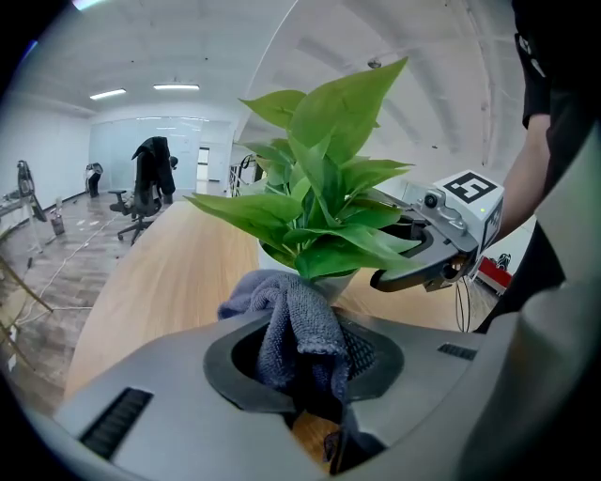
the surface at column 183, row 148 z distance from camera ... 316 cm
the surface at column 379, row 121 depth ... 358 cm
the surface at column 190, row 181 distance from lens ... 367 cm
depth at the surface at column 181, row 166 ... 333 cm
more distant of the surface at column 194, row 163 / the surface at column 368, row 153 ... The surface at column 368, row 153
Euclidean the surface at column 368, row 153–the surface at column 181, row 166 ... 733 cm
